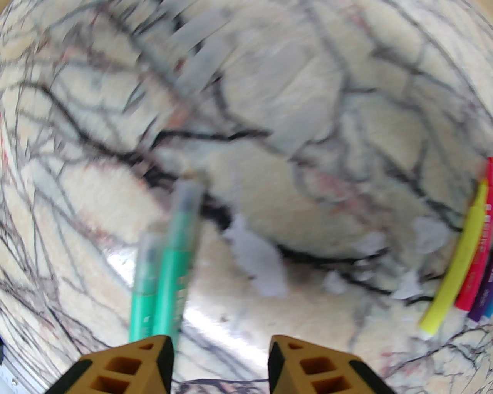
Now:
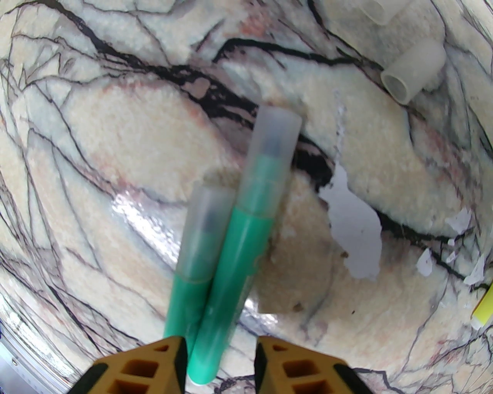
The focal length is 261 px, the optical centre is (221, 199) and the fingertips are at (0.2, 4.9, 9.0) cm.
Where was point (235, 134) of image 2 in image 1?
[165, 197]
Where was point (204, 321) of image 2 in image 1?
[154, 328]
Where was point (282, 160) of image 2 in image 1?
[190, 213]
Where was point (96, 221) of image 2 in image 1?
[83, 257]
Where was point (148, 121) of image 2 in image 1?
[113, 190]
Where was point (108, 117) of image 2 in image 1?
[88, 187]
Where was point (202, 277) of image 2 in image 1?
[149, 292]
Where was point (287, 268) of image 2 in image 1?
[209, 288]
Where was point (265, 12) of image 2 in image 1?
[183, 107]
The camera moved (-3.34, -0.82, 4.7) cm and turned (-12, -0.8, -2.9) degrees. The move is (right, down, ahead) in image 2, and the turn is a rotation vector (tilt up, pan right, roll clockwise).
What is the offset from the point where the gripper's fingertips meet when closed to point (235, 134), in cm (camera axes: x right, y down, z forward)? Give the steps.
Match in image 1: (165, 197)
Lens distortion: small
Without the rotation = (165, 197) rotated by (12, 0.8, 2.9) degrees = (169, 139)
Shift in x = 169 - 235 = -66 px
Pixels from centre = 169 - 221 = -52 px
Depth = (focal length * move right - pixels from centre * move ahead) / shift = (261 * (-3.34) - (-52) * 4.7) / (-66) = (-871.74 - (-244.4)) / (-66) = -627.34 / (-66) = 9.5 cm
Right of the camera = (x - centre x) * depth / focal length = (235 - 221) * 9.5 / 261 = 0.5 cm
Down from the camera = (y - centre y) * depth / focal length = (134 - 199) * 9.5 / 261 = -2.4 cm
Offset = (right, down, depth) - fingertips = (0.5, -2.4, 9.5) - (0.2, 4.9, 9.0) = (0.3, -7.3, 0.5) cm
Would the fingertips close on that exact spot? no
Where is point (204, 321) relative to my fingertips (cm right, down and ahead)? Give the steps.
Match in image 1: (154, 328)
Lens distortion: too large to triangulate
Depth by eye ≈ 9.6 cm
Right of the camera ≈ -0.7 cm
Down from the camera ≈ 5.0 cm
Offset = (right, down, depth) - fingertips = (-0.7, 5.0, 9.6) - (0.2, 4.9, 9.0) = (-0.9, 0.1, 0.6) cm
Would the fingertips close on that exact spot? maybe
